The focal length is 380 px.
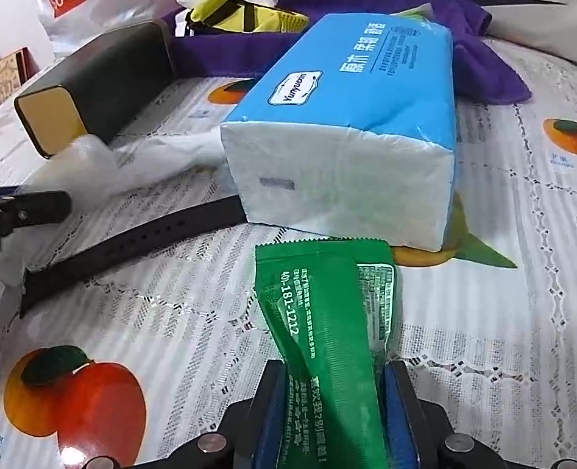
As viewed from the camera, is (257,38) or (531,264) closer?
(531,264)

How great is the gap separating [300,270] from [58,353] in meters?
0.115

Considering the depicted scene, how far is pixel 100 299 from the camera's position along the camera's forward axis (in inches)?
6.14

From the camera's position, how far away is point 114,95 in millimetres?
244

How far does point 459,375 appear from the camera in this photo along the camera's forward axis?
0.112 m

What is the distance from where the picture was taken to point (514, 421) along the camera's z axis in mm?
97

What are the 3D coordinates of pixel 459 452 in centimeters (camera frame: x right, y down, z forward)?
(3.5, 4.6, 6.3)

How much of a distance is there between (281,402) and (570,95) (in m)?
0.343

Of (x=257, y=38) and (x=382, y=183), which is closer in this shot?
(x=382, y=183)

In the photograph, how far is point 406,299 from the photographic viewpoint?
0.446 feet

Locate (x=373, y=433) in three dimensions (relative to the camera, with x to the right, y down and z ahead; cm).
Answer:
(2.3, 5.6, 9.4)

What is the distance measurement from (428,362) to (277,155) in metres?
0.093

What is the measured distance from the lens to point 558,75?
0.914 feet

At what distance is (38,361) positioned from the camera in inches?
5.39

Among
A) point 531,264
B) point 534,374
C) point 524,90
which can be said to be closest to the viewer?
point 534,374

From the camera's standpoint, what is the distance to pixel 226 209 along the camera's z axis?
180mm

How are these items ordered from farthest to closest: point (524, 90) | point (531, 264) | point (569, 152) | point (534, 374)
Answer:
point (524, 90) > point (569, 152) > point (531, 264) > point (534, 374)

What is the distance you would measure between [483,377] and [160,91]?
1.019 ft

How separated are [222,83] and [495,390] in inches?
11.27

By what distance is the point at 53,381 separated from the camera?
0.426ft

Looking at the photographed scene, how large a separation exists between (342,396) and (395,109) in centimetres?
9.9

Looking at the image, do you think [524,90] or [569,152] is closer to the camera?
[569,152]

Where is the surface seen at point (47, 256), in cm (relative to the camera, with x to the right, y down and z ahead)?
(-13.7, 0.8, 18.1)
